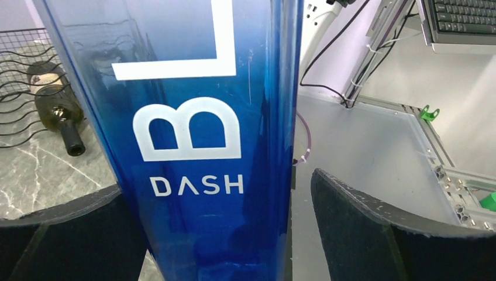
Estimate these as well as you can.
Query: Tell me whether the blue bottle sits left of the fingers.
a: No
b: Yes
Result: b: Yes
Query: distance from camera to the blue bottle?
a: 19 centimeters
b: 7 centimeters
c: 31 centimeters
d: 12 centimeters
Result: b: 7 centimeters
